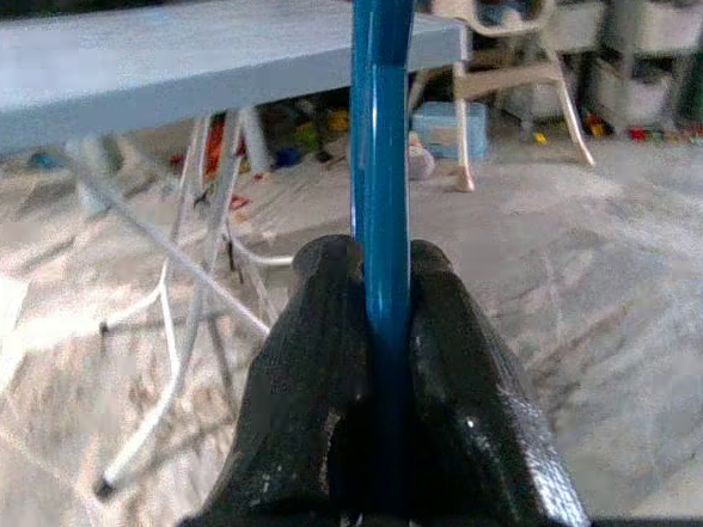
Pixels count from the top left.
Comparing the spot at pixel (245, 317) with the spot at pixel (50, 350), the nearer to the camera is the spot at pixel (245, 317).
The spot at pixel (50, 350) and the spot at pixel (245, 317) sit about 27.2 in from each other.
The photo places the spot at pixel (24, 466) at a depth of 38.3 in.
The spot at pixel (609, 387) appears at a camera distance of 39.5 in.
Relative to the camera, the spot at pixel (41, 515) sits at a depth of 35.0 in.
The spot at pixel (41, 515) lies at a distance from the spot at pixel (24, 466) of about 5.2 in.
